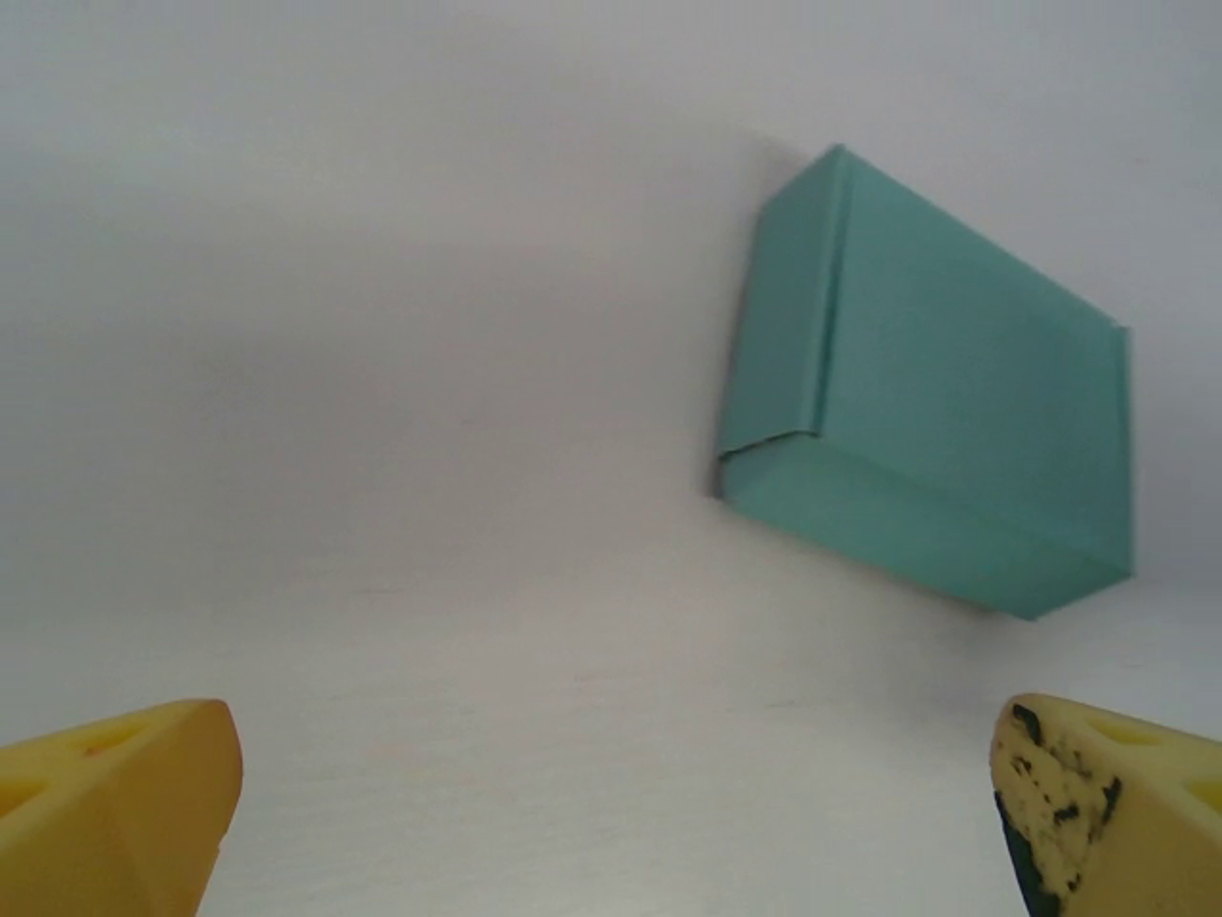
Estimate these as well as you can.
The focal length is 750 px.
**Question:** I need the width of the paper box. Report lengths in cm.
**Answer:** 14 cm

